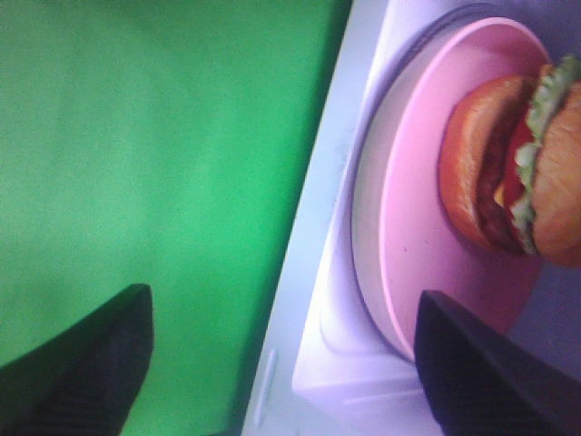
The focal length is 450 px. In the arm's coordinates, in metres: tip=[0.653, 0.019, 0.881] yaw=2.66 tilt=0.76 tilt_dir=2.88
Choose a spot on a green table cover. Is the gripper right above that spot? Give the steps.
Green table cover: at (160, 120)
Going straight down, the gripper lands at: (111, 233)
Offset right in the image ~ 0.028 m
Offset up in the image ~ 0.048 m
Image right, in the arm's axes = (cos(yaw), sin(yaw)) = (cos(2.66), sin(2.66)) = (-0.886, 0.463)
Image up, in the arm's axes = (-sin(yaw), cos(yaw)) = (-0.463, -0.886)
Move = offset right * image right + offset up * image up = 0.028 * (-0.886, 0.463) + 0.048 * (-0.463, -0.886) = (-0.047, -0.030) m
Goal = tip + move = (0.653, 0.019) + (-0.047, -0.030) = (0.606, -0.011) m
Distance to move = sqrt((-0.047)**2 + (-0.030)**2) = 0.056 m
Lined up (within 0.02 m)? 0.056 >= 0.02, so no
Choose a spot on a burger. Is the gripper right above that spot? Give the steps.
Burger: at (509, 172)
Going straight down, the gripper lands at: (111, 233)
Offset right in the image ~ 0.169 m
Offset up in the image ~ 0.023 m
Image right, in the arm's axes = (cos(yaw), sin(yaw)) = (cos(2.66), sin(2.66)) = (-0.886, 0.463)
Image up, in the arm's axes = (-sin(yaw), cos(yaw)) = (-0.463, -0.886)
Move = offset right * image right + offset up * image up = 0.169 * (-0.886, 0.463) + 0.023 * (-0.463, -0.886) = (-0.160, 0.058) m
Goal = tip + move = (0.653, 0.019) + (-0.160, 0.058) = (0.493, 0.077) m
Distance to move = sqrt((-0.160)**2 + 0.058**2) = 0.170 m
Lined up (within 0.02 m)? 0.170 >= 0.02, so no
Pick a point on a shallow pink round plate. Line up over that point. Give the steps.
Shallow pink round plate: at (408, 252)
Going straight down, the gripper lands at: (111, 233)
Offset right in the image ~ 0.150 m
Offset up in the image ~ -0.028 m
Image right, in the arm's axes = (cos(yaw), sin(yaw)) = (cos(2.66), sin(2.66)) = (-0.886, 0.463)
Image up, in the arm's axes = (-sin(yaw), cos(yaw)) = (-0.463, -0.886)
Move = offset right * image right + offset up * image up = 0.150 * (-0.886, 0.463) + (-0.028) * (-0.463, -0.886) = (-0.120, 0.094) m
Goal = tip + move = (0.653, 0.019) + (-0.120, 0.094) = (0.533, 0.113) m
Distance to move = sqrt((-0.120)**2 + 0.094**2) = 0.152 m
Lined up before moving (within 0.02 m)? 0.152 >= 0.02, so no
